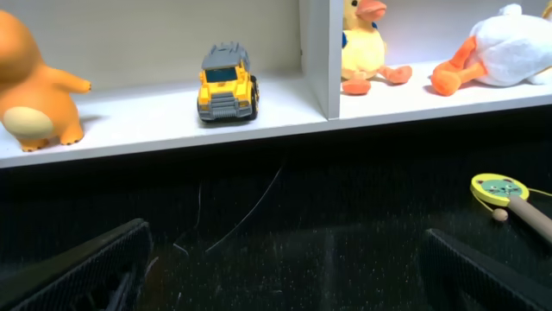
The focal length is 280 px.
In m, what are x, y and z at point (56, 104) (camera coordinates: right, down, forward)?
(-0.223, -0.055, 0.290)

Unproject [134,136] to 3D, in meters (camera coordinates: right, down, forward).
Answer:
(-0.151, -0.023, 0.310)

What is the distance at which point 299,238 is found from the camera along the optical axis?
0.28 meters

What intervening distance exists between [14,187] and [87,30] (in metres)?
0.26

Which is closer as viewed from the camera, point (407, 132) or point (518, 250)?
point (518, 250)

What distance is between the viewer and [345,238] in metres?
0.28

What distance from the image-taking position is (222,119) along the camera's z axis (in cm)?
32.3

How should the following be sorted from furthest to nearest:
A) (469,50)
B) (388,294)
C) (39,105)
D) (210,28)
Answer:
(210,28) > (469,50) > (39,105) > (388,294)

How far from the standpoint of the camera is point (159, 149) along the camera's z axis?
30.1 centimetres

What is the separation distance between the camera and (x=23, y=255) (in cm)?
30.3

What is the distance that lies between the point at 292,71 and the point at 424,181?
0.807 feet

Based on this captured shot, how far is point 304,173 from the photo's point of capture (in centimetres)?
37.5

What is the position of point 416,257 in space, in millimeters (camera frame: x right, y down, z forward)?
(133, 92, 252)

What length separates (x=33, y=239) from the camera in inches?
12.66

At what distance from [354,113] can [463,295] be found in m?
0.25

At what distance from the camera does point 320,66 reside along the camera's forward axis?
313mm

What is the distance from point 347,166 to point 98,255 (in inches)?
13.37

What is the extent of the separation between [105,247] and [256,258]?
0.679 feet

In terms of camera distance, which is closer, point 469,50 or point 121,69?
point 469,50

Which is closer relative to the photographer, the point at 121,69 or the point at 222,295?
the point at 222,295

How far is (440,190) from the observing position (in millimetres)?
321

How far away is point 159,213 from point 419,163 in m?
0.34

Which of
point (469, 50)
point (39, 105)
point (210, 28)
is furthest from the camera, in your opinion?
point (210, 28)
